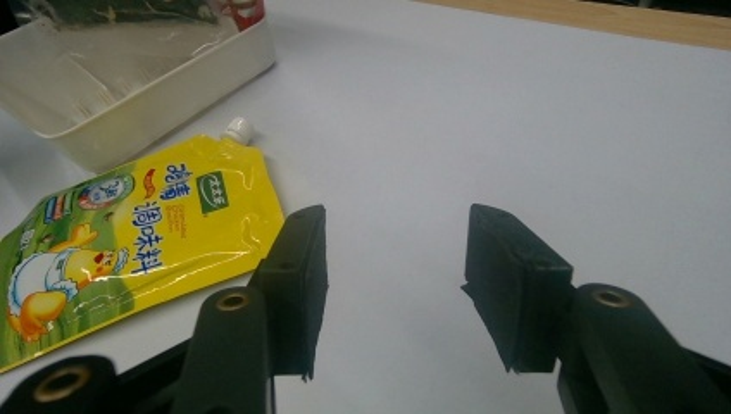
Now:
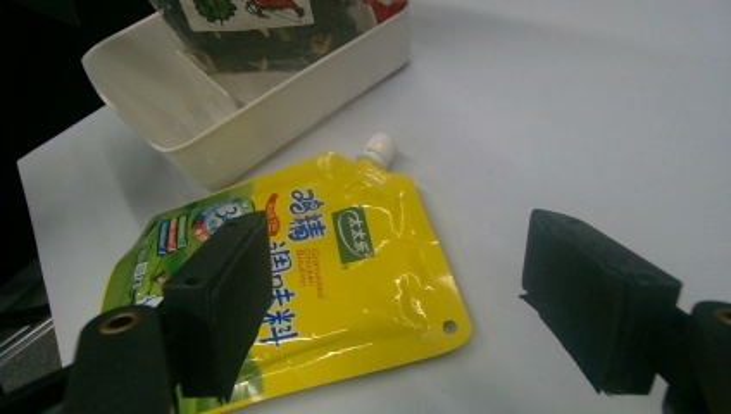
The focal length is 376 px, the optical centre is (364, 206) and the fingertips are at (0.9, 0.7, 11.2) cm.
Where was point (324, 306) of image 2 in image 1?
[185, 243]
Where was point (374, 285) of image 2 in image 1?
[225, 225]
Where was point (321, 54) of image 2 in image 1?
[191, 55]
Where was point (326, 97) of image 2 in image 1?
[198, 92]
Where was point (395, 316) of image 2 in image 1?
[238, 243]
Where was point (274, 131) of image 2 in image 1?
[155, 121]
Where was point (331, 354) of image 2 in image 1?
[188, 274]
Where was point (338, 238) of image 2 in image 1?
[200, 195]
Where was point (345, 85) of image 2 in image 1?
[215, 82]
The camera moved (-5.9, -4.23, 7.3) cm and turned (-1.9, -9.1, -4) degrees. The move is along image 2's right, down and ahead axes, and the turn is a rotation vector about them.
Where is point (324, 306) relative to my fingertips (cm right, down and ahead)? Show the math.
Same point in image 1: (185, 243)
Lens distortion: small
Corrected for the turn = (185, 243) rotated by (1.9, 9.1, 4) degrees = (252, 219)
Shift in y = 219 - 306 = -87 px
Pixels from centre = 219 - 206 = 13 px
Depth = (focal length × move down - pixels from centre × move ahead) / shift = (376 × (-4.23) - 13 × 7.3) / (-87) = (-1590.48 - 94.9) / (-87) = -1685.38 / (-87) = 19.4 cm
Right of the camera = (x - centre x) × depth / focal length = (324 - 364) × 19.4 / 376 = -2.1 cm
Down from the camera = (y - centre y) × depth / focal length = (306 - 206) × 19.4 / 376 = 5.2 cm
Offset = (right, down, depth) - fingertips = (-2.1, 5.2, 19.4) - (0.9, 0.7, 11.2) = (-3.0, 4.5, 8.2) cm
Between the fingers? no
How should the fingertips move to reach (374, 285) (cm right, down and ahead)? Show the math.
Same point in image 1: (225, 225)
Lens distortion: small
Corrected for the turn = (225, 225) rotated by (1.9, 9.1, 4) degrees = (289, 205)
Shift in x = 289 - 374 = -85 px
Pixels from centre = 289 - 364 = -75 px
Depth = (focal length × move right - pixels from centre × move ahead) / shift = (376 × (-5.9) - (-75) × 7.3) / (-85) = (-2218.4 - (-547.5)) / (-85) = -1670.9 / (-85) = 19.7 cm
Right of the camera = (x - centre x) × depth / focal length = (374 - 364) × 19.7 / 376 = 0.5 cm
Down from the camera = (y - centre y) × depth / focal length = (285 - 206) × 19.7 / 376 = 4.1 cm
Offset = (right, down, depth) - fingertips = (0.5, 4.1, 19.7) - (0.9, 0.7, 11.2) = (-0.4, 3.4, 8.5) cm
Between the fingers? no
